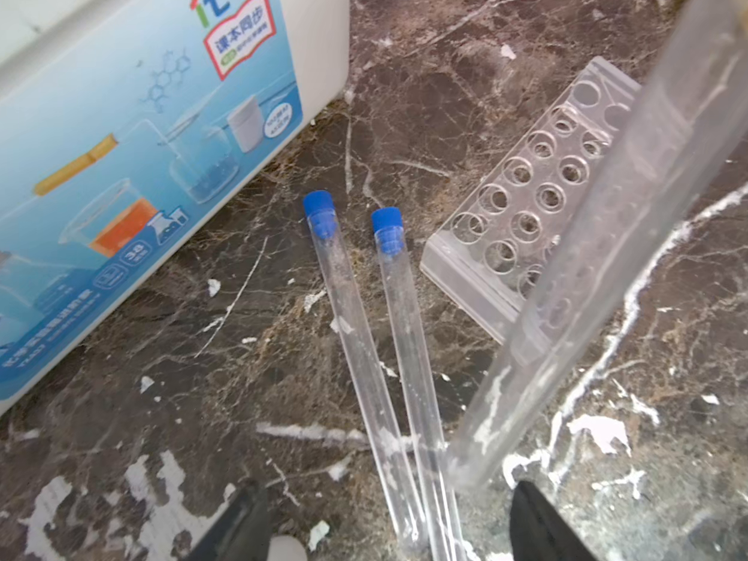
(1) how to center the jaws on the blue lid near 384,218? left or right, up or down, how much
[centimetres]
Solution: 0.1 centimeters to the right, 2.0 centimeters up.
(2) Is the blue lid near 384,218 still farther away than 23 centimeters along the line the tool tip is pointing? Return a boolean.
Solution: False
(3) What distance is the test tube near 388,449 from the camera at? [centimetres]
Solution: 18.6 centimeters.
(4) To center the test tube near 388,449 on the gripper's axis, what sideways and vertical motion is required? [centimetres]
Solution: 0.2 centimeters to the right, 6.3 centimeters down.
